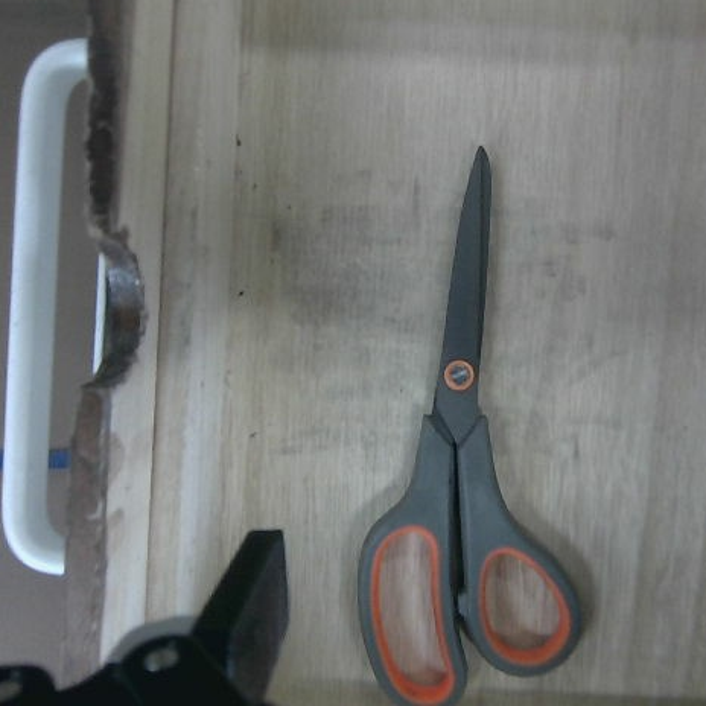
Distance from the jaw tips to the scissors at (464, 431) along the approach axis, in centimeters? 8.0 centimeters.
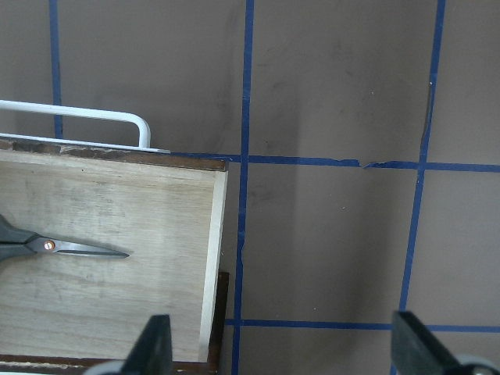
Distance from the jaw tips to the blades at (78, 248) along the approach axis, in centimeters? 20.9 centimeters.
